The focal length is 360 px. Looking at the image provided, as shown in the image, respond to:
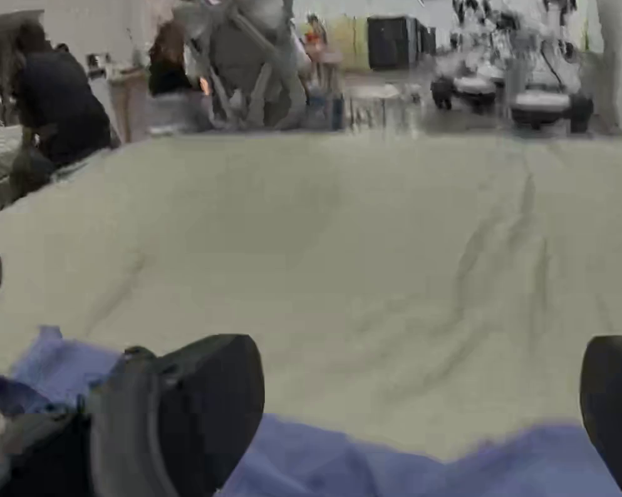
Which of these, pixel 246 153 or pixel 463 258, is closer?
pixel 463 258

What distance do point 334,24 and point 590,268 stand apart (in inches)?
284.08

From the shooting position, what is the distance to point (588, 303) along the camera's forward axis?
341 mm

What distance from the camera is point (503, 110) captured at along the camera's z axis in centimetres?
311.7

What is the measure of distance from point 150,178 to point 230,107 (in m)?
0.544

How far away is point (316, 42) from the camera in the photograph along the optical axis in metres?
1.883

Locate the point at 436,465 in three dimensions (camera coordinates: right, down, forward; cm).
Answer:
(8.4, 18.0, 24.9)

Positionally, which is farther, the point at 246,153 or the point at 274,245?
the point at 246,153

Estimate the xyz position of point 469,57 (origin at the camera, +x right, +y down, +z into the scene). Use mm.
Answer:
(1627, -2049, 3155)

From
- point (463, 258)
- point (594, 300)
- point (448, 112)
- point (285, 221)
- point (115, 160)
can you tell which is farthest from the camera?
point (448, 112)

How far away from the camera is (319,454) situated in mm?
284

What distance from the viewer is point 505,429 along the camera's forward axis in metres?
0.261

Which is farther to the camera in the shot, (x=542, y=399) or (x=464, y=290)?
(x=464, y=290)

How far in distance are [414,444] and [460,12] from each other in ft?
12.462

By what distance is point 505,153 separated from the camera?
2.663ft

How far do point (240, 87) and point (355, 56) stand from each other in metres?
5.974

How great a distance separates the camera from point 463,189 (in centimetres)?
66.6

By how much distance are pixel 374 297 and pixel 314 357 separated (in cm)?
11.5

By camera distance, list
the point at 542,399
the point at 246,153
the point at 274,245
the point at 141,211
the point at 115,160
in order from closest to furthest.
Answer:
1. the point at 542,399
2. the point at 274,245
3. the point at 141,211
4. the point at 246,153
5. the point at 115,160

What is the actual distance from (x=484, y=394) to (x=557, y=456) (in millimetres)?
101

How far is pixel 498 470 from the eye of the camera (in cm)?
21.2

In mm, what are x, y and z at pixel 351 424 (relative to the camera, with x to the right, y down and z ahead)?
(27, 160, 306)

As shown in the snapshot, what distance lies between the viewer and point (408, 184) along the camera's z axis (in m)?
0.721
